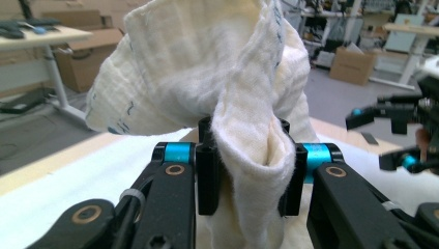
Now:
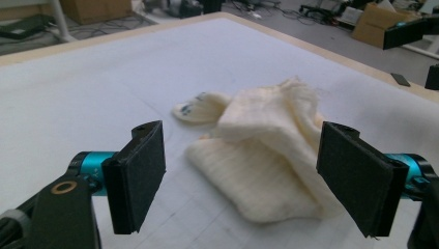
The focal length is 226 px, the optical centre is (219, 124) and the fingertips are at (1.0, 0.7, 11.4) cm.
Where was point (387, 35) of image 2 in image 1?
[348, 123]
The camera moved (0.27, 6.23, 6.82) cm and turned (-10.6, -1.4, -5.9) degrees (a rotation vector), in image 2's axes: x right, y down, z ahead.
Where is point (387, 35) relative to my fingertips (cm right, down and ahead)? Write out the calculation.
Match in image 1: (348, 123)
Lens distortion: small
Corrected for the turn = (348, 123) rotated by (10.6, 1.4, 5.9) degrees = (359, 94)
Shift in y = 94 - 35 = 59 px
Pixels from centre = 94 - 124 = -30 px
Depth = (focal length · move down - pixels from centre · move ahead) / shift = (226 · 6.23 - (-30) · 6.82) / 59 = (1407.98 - (-204.6)) / 59 = 1612.58 / 59 = 27.3 cm
Right of the camera ≈ 20.5 cm
Down from the camera ≈ -10.8 cm
Offset = (right, down, depth) - fingertips = (20.5, -10.8, 27.3) - (1.0, 0.7, 11.4) = (19.5, -11.5, 15.9) cm
Between the fingers? no
